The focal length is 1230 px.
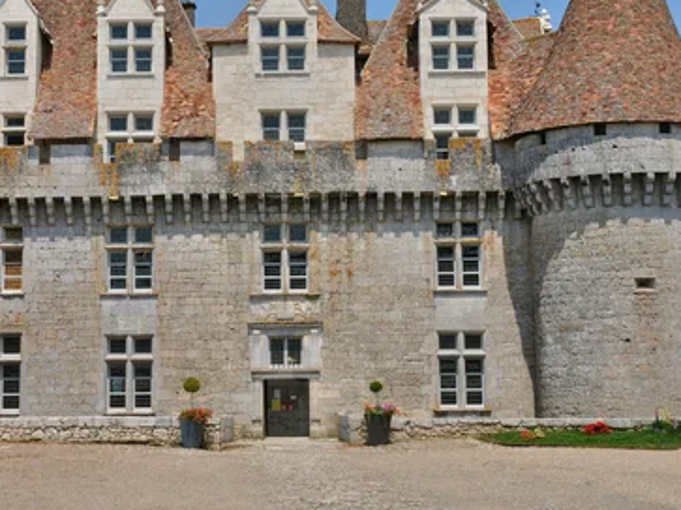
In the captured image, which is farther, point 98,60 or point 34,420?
point 98,60

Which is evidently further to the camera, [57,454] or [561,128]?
[561,128]

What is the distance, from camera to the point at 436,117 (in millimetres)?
34728

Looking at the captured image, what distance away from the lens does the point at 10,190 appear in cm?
3360

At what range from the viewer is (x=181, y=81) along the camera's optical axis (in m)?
35.0

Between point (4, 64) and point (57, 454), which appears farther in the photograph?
point (4, 64)

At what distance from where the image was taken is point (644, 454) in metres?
25.3

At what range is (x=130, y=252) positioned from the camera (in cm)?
3376

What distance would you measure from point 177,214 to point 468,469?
14.3 meters

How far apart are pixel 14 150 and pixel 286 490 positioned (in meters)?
17.8

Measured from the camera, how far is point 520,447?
89.1ft

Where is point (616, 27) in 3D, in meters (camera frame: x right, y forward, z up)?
(7.27, 32.73, 6.02)

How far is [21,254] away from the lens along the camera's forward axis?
3405 centimetres

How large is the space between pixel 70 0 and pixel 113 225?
7.73 m

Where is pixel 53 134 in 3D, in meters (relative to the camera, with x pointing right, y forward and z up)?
(-7.96, 33.76, 3.36)

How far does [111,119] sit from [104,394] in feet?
25.4

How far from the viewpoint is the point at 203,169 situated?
1327 inches

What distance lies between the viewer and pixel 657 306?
31397mm

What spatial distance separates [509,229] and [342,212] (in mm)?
4619

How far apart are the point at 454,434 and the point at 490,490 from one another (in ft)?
33.4

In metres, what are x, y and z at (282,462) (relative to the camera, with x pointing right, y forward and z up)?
(-1.19, 25.16, -4.21)
